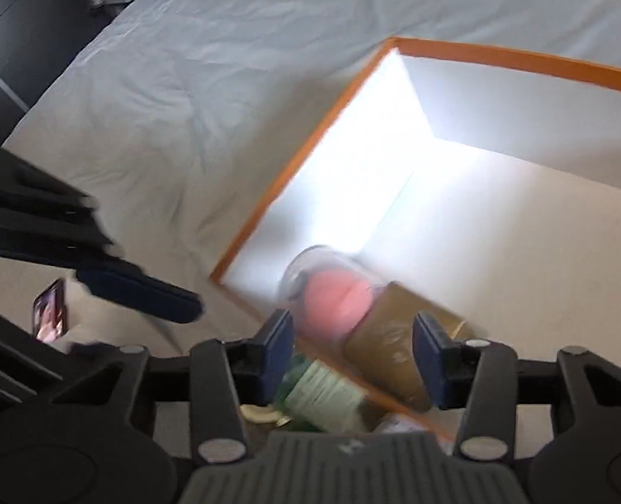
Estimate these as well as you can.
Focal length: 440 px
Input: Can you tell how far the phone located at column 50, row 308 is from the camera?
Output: About 516mm
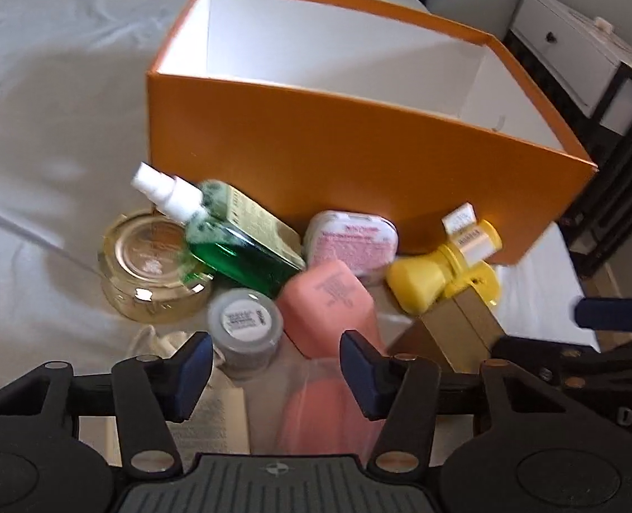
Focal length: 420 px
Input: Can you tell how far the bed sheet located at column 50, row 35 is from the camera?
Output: About 392mm
